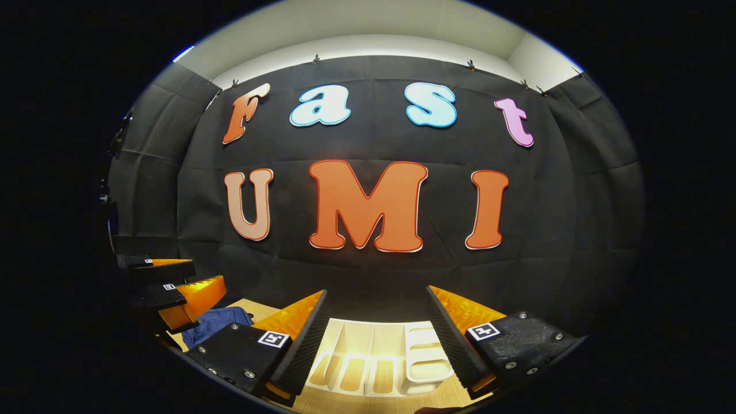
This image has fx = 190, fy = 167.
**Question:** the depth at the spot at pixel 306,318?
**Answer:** The spot at pixel 306,318 sits about 0.095 m away.

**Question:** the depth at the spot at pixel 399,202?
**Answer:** The spot at pixel 399,202 sits about 0.530 m away.

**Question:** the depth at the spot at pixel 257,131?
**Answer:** The spot at pixel 257,131 sits about 0.578 m away.

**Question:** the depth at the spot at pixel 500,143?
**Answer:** The spot at pixel 500,143 sits about 0.505 m away.

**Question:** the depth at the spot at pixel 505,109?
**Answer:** The spot at pixel 505,109 sits about 0.493 m away.

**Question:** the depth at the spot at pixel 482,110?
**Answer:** The spot at pixel 482,110 sits about 0.508 m away.

